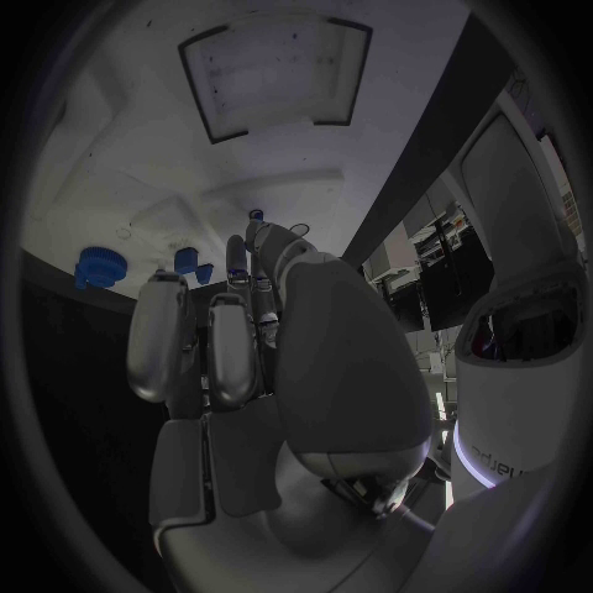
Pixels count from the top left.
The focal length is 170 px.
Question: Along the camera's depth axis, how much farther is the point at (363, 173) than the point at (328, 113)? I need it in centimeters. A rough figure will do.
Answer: The point at (363, 173) sits 6 cm further back.

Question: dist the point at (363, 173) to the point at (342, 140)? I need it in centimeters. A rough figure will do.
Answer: 4 cm or so.

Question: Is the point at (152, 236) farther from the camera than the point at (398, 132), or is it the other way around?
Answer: The more distant is the point at (152, 236).

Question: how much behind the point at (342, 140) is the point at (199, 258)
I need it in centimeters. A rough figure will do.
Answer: It's 8 cm deeper.

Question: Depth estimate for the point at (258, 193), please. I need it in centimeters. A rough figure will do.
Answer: About 11 cm from the camera.

